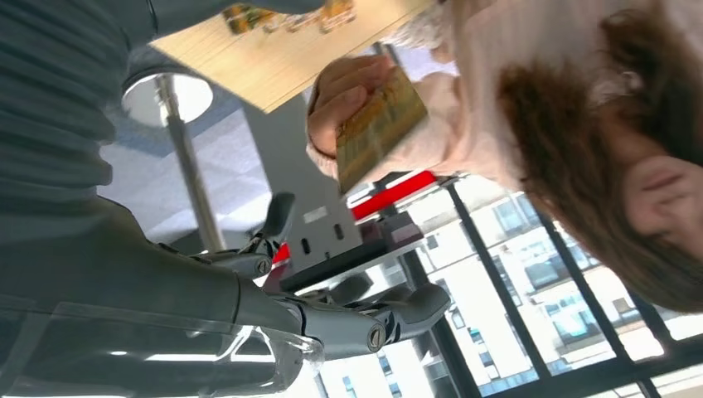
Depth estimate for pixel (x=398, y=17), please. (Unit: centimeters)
56.5 centimetres.
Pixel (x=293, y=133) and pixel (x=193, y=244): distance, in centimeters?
231.5 centimetres.
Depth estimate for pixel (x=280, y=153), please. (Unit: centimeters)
111.2 centimetres.
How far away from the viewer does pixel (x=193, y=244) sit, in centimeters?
304.3 centimetres.
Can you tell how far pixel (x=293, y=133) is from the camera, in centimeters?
112.2 centimetres.
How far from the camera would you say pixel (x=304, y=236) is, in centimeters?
102.8 centimetres.
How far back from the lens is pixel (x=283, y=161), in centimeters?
110.4 centimetres.
